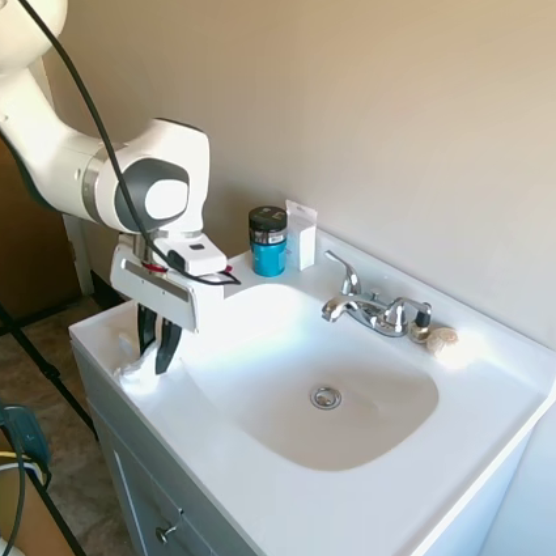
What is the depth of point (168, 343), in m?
0.713
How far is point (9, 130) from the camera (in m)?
0.527
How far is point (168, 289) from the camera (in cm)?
68.3
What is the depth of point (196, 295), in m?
0.639
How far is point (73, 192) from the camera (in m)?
0.562
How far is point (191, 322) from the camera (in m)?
0.661
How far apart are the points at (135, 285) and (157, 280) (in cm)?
4.9
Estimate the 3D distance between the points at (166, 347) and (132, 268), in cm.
12.1
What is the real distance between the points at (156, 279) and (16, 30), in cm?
36.5
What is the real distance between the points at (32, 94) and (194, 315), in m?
0.299
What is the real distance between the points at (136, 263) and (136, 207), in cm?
18.6
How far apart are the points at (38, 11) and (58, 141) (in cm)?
21.2
